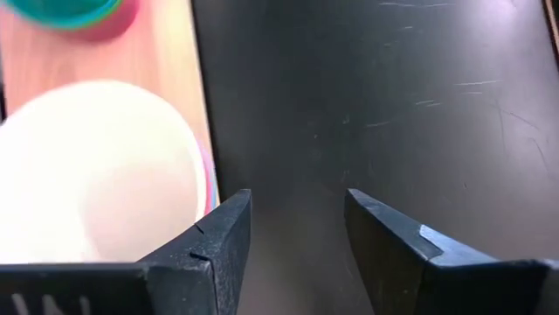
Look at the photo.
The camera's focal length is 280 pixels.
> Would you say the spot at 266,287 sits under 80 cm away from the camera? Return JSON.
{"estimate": true}
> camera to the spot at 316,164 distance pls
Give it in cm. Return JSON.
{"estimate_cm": 36.2}
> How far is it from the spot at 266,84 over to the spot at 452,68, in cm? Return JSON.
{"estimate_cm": 26.4}
